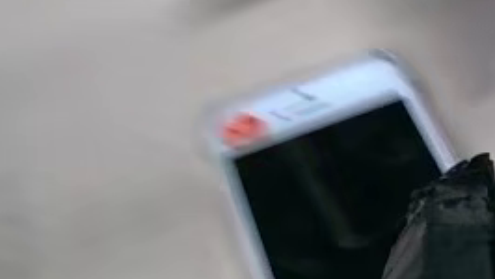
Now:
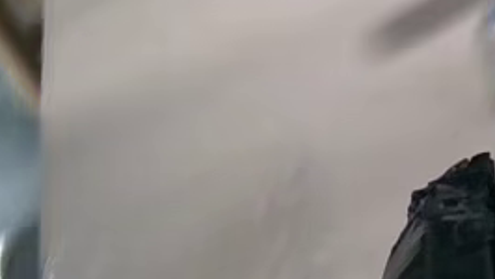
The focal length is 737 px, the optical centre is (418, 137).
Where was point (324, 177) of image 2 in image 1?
[62, 232]
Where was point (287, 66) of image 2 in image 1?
[37, 115]
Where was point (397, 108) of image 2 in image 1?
[136, 172]
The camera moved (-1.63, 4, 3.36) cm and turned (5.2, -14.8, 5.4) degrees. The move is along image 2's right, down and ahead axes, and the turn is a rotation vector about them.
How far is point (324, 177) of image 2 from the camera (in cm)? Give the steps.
In image 1: (62, 232)
Lens distortion: small
With the camera's turn undone = (62, 232) rotated by (-5.2, 14.8, -5.4) degrees = (283, 313)
Shift in y = 313 - 177 = 136 px
Pixels from centre = 313 - 137 = 176 px
Depth = (focal length · move down - pixels from centre · move ahead) / shift = (737 · 4 - 176 · 3.36) / 136 = (2948 - 591.36) / 136 = 2356.64 / 136 = 17.3 cm
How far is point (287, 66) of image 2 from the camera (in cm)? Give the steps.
In image 1: (37, 115)
Lens distortion: small
With the camera's turn undone = (37, 115) rotated by (-5.2, 14.8, -5.4) degrees = (256, 206)
Shift in y = 206 - 66 = 140 px
Pixels from centre = 206 - 137 = 69 px
Depth = (focal length · move down - pixels from centre · move ahead) / shift = (737 · 4 - 69 · 3.36) / 140 = (2948 - 231.84) / 140 = 2716.16 / 140 = 19.4 cm
